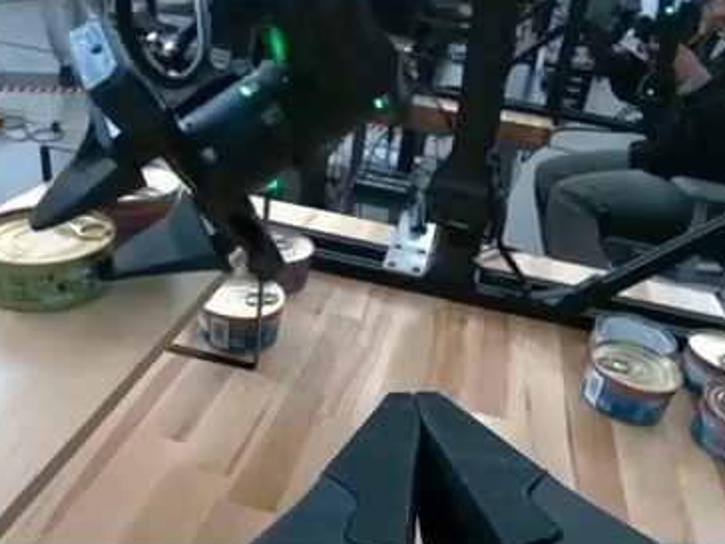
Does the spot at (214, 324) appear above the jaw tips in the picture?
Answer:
Yes.
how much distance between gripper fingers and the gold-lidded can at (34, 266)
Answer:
I'd put it at 13.2 inches.
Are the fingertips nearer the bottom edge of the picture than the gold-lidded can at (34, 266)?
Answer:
Yes.
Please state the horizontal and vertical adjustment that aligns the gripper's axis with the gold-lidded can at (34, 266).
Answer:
It's 7.9 inches left and 1.8 inches down in the gripper's frame.
